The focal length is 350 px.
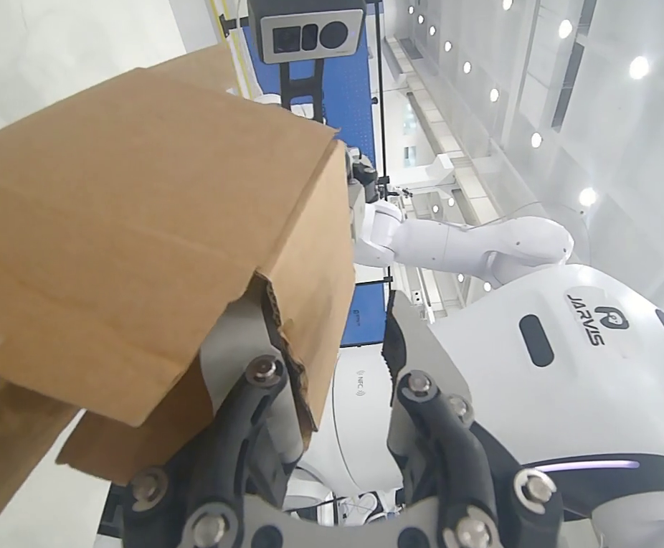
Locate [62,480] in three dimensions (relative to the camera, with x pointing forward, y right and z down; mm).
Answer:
(247, -211, 159)

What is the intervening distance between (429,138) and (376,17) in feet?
14.799

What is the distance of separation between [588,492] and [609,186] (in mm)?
5296

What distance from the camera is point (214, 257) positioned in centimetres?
7.4

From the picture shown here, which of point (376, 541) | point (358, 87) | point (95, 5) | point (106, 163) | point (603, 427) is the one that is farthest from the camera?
point (358, 87)

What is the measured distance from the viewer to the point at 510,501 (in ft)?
0.205

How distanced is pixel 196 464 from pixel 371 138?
11.321 feet

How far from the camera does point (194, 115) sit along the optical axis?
0.351 feet

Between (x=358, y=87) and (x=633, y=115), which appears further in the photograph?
(x=633, y=115)

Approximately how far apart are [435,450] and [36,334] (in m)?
0.083

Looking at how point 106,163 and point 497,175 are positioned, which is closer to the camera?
point 106,163

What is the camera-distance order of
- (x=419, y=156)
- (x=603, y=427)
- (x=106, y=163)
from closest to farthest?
(x=106, y=163)
(x=603, y=427)
(x=419, y=156)

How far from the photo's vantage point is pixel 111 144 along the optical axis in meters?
0.089

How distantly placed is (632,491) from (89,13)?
2.399 feet

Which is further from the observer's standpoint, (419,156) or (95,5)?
(419,156)

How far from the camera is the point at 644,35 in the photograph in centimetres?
350.1

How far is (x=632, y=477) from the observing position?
0.290 meters

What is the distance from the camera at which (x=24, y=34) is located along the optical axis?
272 mm

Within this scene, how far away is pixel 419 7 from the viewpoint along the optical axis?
6.844 m

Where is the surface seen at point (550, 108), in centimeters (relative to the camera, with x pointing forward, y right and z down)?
(495.6, 319.2, -242.6)

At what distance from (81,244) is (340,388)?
1.411 ft

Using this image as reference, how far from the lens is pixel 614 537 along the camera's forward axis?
0.981ft

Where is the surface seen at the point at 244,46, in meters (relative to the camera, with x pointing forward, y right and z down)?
(2.701, -0.669, -1.728)
